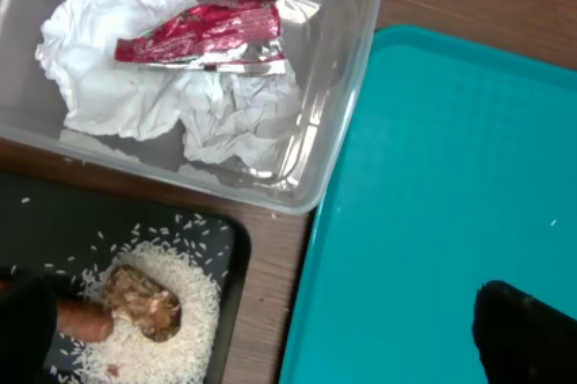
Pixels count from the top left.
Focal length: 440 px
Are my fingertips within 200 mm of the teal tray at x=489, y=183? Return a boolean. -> False
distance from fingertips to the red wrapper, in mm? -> 257 mm.
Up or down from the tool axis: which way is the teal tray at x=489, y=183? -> Down.
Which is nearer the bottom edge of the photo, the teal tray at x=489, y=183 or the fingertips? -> The fingertips.
